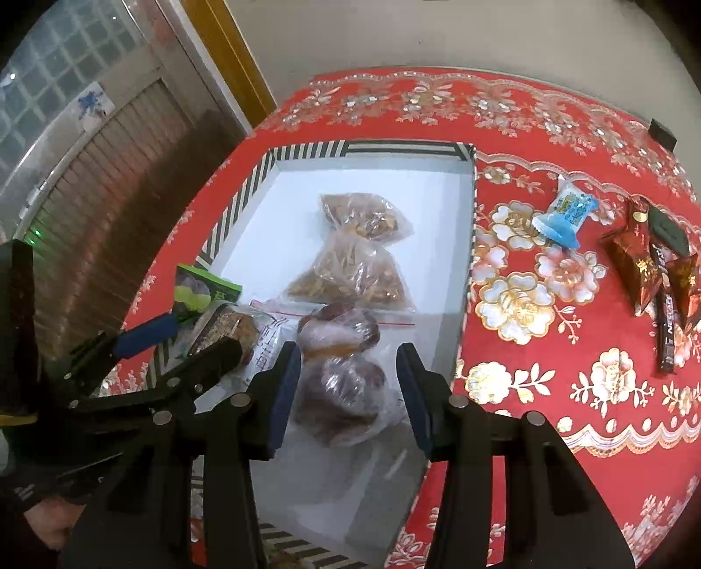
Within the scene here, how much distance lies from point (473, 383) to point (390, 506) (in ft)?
0.319

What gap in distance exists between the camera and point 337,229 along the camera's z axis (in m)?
0.189

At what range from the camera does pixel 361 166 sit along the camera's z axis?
26.1cm

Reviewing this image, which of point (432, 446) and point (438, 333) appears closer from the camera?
point (432, 446)

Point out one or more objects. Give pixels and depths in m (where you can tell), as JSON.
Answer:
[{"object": "dark stick packet", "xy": [668, 332]}, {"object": "red floral tablecloth", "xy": [547, 385], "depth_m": 0.135}, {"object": "blue-and-white sachet", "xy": [567, 212], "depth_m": 0.162}]

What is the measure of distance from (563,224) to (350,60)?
562 millimetres

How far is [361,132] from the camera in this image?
0.307 m

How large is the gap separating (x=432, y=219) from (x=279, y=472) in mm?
230

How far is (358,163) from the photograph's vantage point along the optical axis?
259 millimetres

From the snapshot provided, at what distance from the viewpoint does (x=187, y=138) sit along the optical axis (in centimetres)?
46.8

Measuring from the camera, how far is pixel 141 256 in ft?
1.479

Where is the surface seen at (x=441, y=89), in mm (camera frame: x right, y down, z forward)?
(154, -320, 332)

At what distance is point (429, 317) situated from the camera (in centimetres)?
17.8

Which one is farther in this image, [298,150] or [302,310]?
[298,150]

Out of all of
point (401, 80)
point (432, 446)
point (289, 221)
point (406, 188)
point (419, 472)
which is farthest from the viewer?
point (401, 80)

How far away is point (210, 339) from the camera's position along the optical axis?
0.167m

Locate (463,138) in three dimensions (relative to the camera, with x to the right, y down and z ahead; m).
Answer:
(0.136, -0.173, 0.260)

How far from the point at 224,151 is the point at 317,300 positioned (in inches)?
24.14
